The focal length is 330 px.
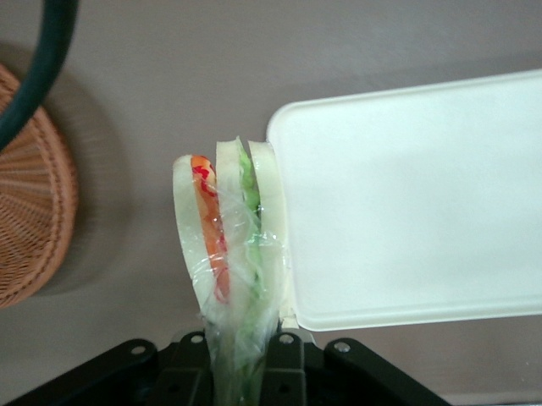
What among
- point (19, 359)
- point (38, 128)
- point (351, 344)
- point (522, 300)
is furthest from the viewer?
point (19, 359)

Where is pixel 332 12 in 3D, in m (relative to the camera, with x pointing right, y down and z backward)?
(0.058, -0.192, -0.320)

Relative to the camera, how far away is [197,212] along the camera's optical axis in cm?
14.8

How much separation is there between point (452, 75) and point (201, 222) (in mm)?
313

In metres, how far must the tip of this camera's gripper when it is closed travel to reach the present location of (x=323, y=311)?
0.257

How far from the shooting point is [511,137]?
0.340 m

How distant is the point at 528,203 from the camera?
0.356m

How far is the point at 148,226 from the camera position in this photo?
387 mm

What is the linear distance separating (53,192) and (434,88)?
1.288 ft

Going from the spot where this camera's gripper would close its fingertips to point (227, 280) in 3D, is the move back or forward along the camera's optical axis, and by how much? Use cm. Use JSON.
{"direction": "back", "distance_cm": 3.2}

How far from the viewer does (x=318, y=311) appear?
39.9cm

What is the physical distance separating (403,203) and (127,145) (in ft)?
1.026

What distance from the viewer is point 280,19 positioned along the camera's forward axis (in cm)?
32.4

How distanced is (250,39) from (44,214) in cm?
30.0

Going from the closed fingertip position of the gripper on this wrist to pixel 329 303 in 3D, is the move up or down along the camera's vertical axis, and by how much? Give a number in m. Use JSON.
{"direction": "down", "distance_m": 0.063}

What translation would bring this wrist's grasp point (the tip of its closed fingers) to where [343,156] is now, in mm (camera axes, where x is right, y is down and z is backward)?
(87, -107, -189)

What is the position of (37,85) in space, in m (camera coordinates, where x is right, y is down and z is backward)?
(-0.232, -0.121, -0.322)

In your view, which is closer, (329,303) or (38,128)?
(38,128)

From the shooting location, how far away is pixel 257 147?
16.2 centimetres

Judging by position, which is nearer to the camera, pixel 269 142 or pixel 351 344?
pixel 351 344

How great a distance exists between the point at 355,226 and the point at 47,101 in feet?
1.199

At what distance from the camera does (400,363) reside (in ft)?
1.371

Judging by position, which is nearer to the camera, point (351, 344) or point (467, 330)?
point (351, 344)

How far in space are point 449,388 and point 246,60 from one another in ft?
1.552

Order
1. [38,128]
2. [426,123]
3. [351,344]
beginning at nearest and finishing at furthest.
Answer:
[351,344], [38,128], [426,123]

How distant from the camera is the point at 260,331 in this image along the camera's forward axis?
117mm

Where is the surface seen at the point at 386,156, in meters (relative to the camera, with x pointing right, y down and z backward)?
(0.121, -0.055, -0.350)
